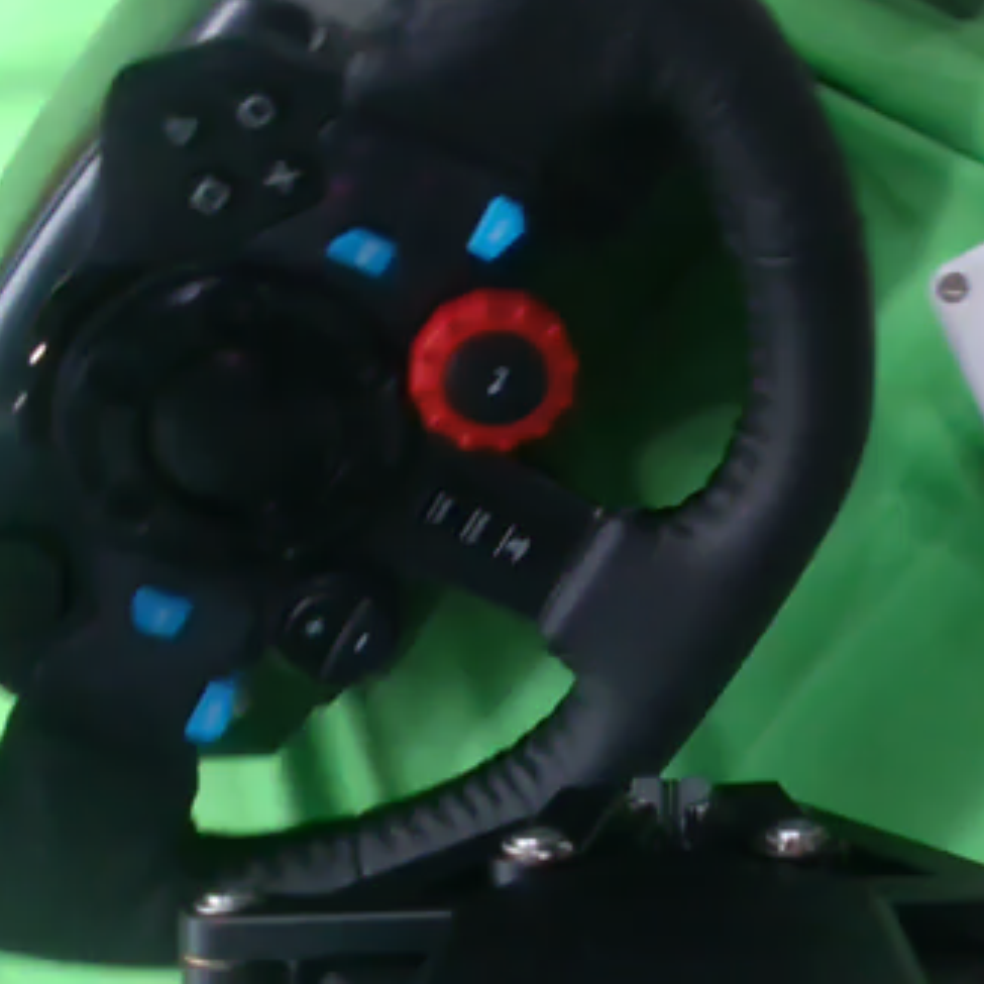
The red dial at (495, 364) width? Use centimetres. 3.7 cm
